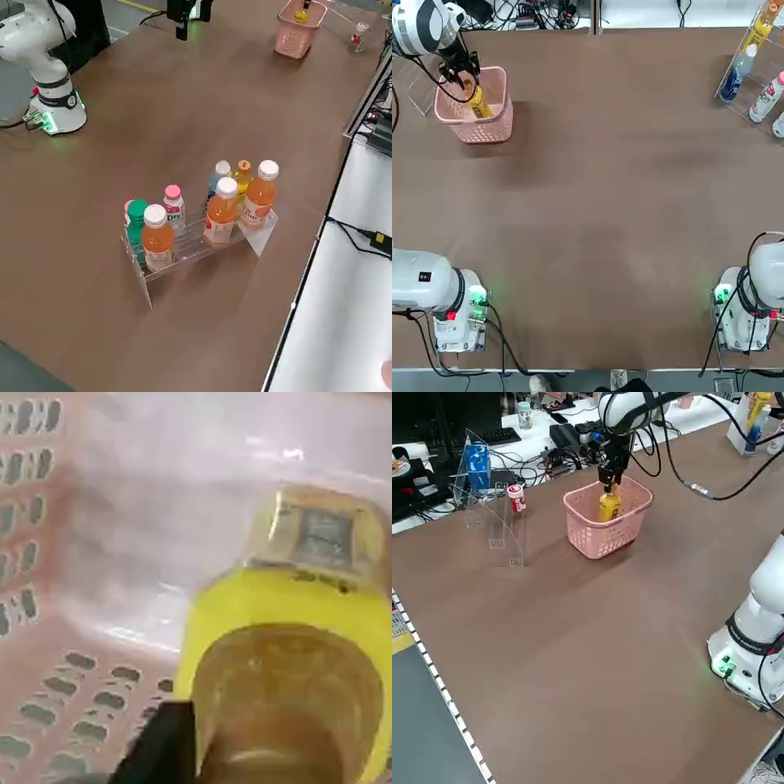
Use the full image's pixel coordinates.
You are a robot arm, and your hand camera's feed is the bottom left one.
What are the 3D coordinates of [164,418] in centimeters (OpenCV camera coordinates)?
(-1.5, -8.0, 34.2)

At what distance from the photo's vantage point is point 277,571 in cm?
19.2

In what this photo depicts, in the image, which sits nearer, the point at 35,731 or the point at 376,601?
the point at 376,601

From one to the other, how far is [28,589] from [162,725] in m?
0.226

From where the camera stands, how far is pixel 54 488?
1.155 ft

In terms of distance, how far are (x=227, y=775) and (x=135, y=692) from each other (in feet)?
0.685

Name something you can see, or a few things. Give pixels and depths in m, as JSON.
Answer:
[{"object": "yellow drink", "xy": [297, 641], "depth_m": 0.172}]

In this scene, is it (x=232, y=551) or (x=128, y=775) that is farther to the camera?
(x=232, y=551)

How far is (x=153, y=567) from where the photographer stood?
36.7cm

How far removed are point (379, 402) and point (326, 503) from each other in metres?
0.057

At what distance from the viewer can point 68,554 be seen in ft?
1.210

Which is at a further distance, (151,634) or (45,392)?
(151,634)

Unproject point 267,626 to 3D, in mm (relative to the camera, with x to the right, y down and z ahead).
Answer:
(18, 9, 176)

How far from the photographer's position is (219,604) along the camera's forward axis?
0.611ft

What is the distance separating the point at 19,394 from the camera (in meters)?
0.296

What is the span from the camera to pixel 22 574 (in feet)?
1.148

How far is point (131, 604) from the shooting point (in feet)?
1.228
